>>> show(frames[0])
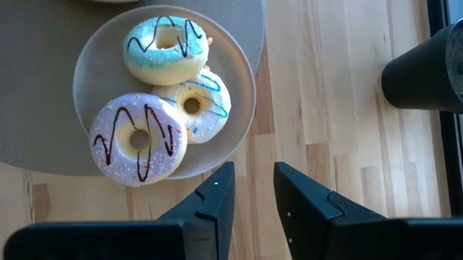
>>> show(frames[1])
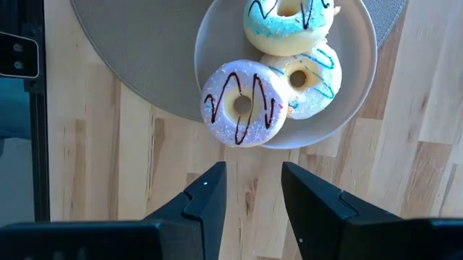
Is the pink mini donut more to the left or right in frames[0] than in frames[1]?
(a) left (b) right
(a) left

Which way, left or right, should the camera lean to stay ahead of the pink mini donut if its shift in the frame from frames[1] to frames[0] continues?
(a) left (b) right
(a) left

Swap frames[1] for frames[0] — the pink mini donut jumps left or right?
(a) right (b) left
(b) left

